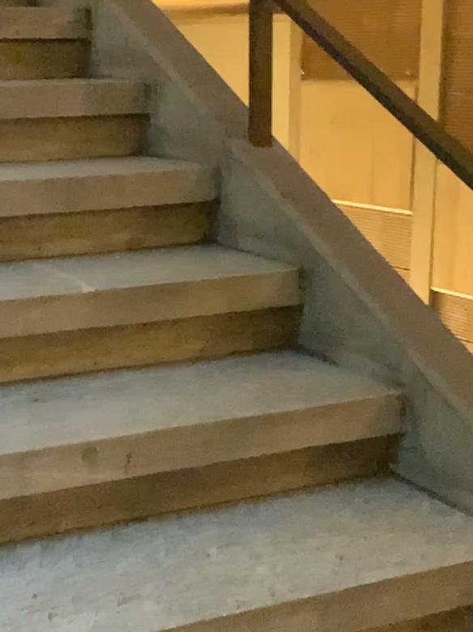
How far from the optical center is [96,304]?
7.09 ft

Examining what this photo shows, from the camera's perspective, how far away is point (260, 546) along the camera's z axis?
1.82 metres

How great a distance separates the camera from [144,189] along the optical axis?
254 centimetres

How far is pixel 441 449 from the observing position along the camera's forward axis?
2.02m

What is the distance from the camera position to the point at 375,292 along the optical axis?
2.19 meters

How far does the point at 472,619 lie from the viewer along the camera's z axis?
6.04ft

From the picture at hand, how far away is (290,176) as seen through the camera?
98.1 inches

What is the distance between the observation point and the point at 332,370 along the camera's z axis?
7.26 feet

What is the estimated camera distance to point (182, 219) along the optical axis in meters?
2.59
